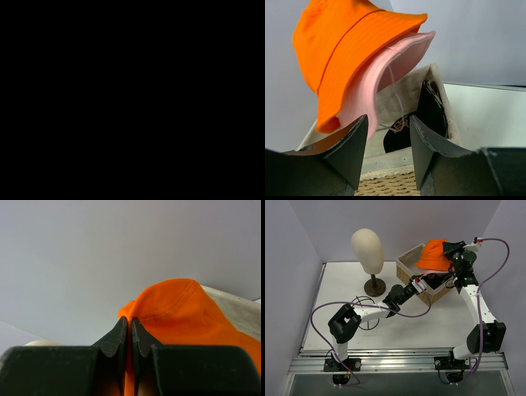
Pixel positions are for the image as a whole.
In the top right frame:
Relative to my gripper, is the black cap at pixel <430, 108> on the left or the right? right
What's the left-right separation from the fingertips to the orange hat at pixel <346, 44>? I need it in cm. left 4.8 cm
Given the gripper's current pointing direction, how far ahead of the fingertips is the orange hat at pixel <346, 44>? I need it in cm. roughly 7.2 cm
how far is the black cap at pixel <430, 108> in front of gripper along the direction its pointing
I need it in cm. roughly 9.6 cm
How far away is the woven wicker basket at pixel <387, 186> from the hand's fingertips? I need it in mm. roughly 219 mm
